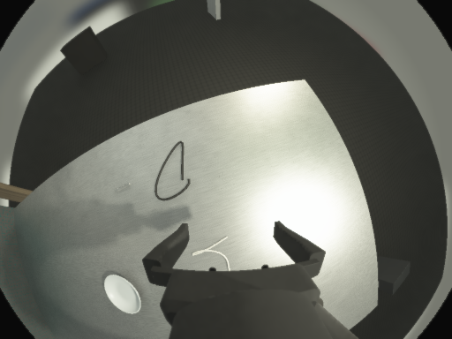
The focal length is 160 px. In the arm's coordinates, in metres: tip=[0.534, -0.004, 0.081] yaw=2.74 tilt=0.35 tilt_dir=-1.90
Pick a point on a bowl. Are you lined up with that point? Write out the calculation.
Bowl: at (122, 294)
Spot straight below the gripper: (229, 221)
Gap right in the image ≈ -0.288 m
Gap up in the image ≈ -0.225 m
Image right, in the arm's axes = (cos(yaw), sin(yaw)) = (cos(2.74), sin(2.74)) = (-0.920, 0.391)
Image up, in the arm's axes = (-sin(yaw), cos(yaw)) = (-0.391, -0.920)
Move = gap right * image right + gap up * image up = -0.288 * (-0.920, 0.391) + (-0.225) * (-0.391, -0.920) = (0.353, 0.094) m
Target = tip + move = (0.534, -0.004) + (0.353, 0.094) = (0.887, 0.090) m
Distance to move = sqrt(0.353^2 + 0.094^2) = 0.365 m
Lined up (within 0.02 m)? 0.365 >= 0.02, so no
